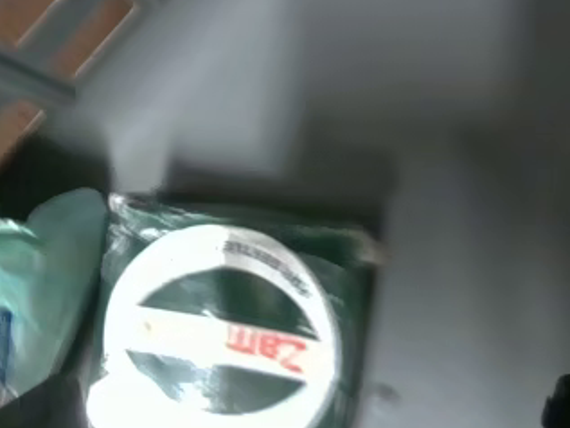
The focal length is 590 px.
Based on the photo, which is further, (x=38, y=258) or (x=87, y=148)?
(x=87, y=148)

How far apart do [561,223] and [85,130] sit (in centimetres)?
13.0

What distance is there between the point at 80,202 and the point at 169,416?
0.061 metres

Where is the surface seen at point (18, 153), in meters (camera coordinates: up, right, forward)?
(0.016, -0.070, 0.155)

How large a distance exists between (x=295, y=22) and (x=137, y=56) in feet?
0.145

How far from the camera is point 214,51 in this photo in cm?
16.4

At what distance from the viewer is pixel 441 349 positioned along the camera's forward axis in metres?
0.154

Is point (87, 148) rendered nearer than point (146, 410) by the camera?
No

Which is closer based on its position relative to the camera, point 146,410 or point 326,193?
point 146,410

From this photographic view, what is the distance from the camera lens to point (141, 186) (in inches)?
6.55

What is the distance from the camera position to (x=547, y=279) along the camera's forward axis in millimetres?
149

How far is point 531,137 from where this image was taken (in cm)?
15.0

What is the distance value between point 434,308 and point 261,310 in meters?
0.049

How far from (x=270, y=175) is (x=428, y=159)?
0.141 ft

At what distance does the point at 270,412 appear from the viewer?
13.4cm

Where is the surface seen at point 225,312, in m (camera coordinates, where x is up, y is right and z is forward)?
(-0.023, -0.014, 0.138)

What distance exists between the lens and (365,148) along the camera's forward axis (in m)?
0.157

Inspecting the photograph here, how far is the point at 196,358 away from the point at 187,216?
0.035 m

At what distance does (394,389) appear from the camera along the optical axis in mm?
156

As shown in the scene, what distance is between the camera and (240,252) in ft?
0.456

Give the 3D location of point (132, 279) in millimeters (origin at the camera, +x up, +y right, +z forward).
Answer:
(-16, -37, 143)
